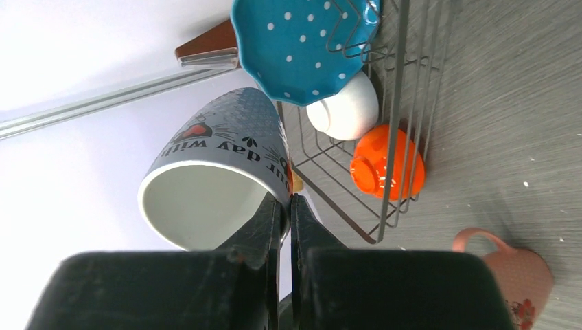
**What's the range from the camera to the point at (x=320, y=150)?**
About 679 mm

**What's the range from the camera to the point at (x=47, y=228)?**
About 713 mm

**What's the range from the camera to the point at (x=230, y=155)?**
About 120 mm

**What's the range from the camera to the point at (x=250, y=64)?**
About 314 mm

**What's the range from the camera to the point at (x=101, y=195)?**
About 764 mm

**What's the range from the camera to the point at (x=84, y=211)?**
About 744 mm

